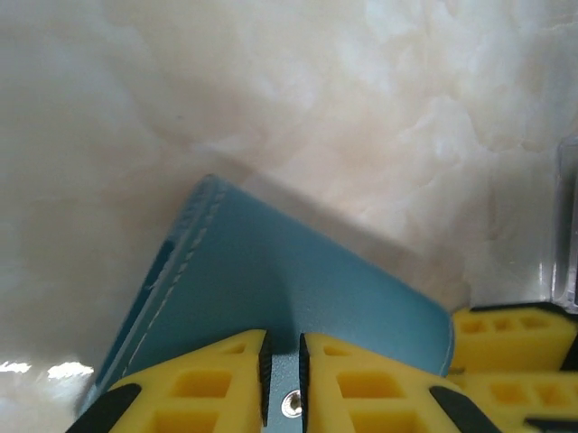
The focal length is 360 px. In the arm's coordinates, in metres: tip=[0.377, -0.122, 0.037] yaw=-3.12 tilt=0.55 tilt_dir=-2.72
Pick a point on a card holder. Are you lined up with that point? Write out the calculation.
Card holder: at (272, 280)
Spot straight below the gripper: (284, 347)
Offset right in the image ≈ -0.003 m
Offset up in the image ≈ 0.019 m
Image right, in the arm's axes = (cos(yaw), sin(yaw)) = (cos(-3.12), sin(-3.12)) = (-1.000, -0.022)
Image up, in the arm's axes = (-sin(yaw), cos(yaw)) = (0.022, -1.000)
Move = offset right × image right + offset up × image up = -0.003 × (-1.000, -0.022) + 0.019 × (0.022, -1.000) = (0.003, -0.019) m
New position = tip + move = (0.377, -0.122) + (0.003, -0.019) = (0.380, -0.141) m
Length of the move = √(0.003² + (-0.019)²) = 0.019 m
Lined up (within 0.02 m)? 0.019 < 0.02, so yes
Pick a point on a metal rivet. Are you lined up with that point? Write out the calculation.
Metal rivet: at (289, 404)
Spot straight below the gripper: (284, 347)
Offset right in the image ≈ 0.002 m
Offset up in the image ≈ -0.018 m
Image right, in the arm's axes = (cos(yaw), sin(yaw)) = (cos(-3.12), sin(-3.12)) = (-1.000, -0.022)
Image up, in the arm's axes = (-sin(yaw), cos(yaw)) = (0.022, -1.000)
Move = offset right × image right + offset up × image up = 0.002 × (-1.000, -0.022) + (-0.018) × (0.022, -1.000) = (-0.002, 0.018) m
New position = tip + move = (0.377, -0.122) + (-0.002, 0.018) = (0.375, -0.104) m
Length of the move = √((-0.002)² + 0.018²) = 0.018 m
Lined up (within 0.02 m)? 0.018 < 0.02, so yes
